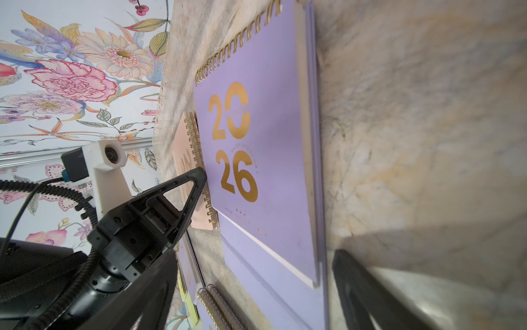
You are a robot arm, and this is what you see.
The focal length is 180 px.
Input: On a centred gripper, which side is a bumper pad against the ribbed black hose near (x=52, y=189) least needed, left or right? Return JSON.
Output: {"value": "right"}
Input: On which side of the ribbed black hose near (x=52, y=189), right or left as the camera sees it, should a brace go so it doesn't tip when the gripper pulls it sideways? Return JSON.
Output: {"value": "right"}
